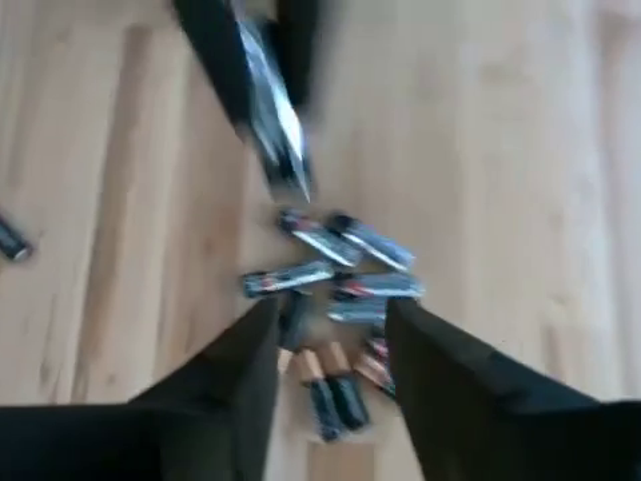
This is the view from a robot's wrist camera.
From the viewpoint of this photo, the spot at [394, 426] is 9.5 in away.
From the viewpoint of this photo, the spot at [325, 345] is 9.6 in away.
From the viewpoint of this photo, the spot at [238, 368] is 2.7 in away.
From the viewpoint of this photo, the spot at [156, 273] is 9.6 in away.
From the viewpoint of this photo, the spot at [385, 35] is 11.3 in away.
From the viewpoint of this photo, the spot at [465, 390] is 2.6 in away.
